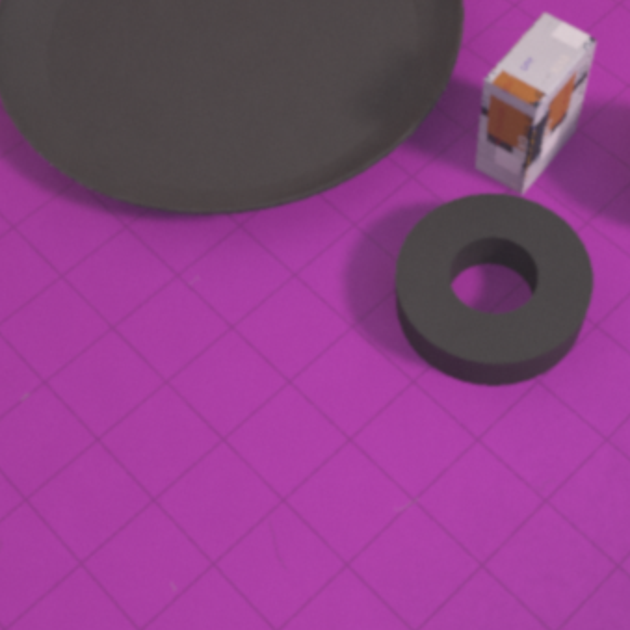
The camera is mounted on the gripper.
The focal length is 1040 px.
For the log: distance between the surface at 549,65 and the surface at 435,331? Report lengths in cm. 10.4 cm.
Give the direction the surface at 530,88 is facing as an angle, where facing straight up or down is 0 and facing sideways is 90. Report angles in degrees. 1°.
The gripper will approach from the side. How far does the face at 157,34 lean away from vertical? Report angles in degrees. 90°.
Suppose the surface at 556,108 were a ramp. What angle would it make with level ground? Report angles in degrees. 90°.
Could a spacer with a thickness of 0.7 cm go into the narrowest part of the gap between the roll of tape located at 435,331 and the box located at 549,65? Yes.
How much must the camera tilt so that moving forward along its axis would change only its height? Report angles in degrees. 29°.
